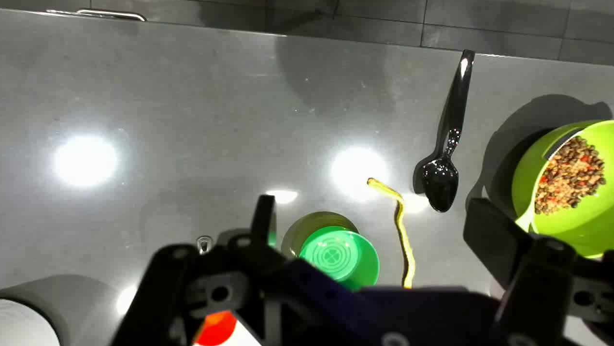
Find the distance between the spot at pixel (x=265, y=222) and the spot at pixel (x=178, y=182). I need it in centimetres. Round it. 39 centimetres.
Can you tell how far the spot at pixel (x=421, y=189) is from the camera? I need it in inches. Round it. 21 inches.
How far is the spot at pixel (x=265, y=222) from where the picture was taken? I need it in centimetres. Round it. 13 centimetres.
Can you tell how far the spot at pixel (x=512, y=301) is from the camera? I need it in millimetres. 82 millimetres.
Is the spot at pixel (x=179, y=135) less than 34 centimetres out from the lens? No.
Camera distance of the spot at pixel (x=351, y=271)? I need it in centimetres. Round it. 53 centimetres.
